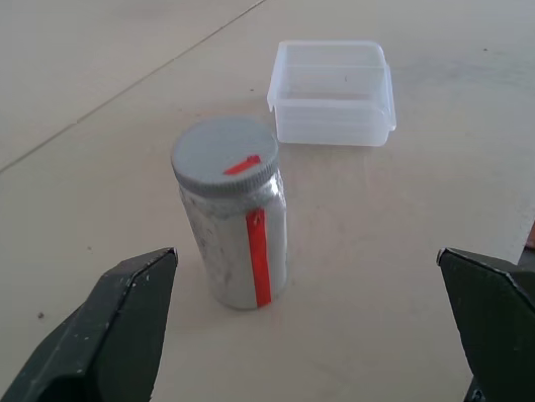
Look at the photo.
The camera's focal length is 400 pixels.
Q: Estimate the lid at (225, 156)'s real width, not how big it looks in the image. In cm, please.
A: 4.6 cm
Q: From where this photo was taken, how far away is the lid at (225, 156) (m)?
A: 0.174 m
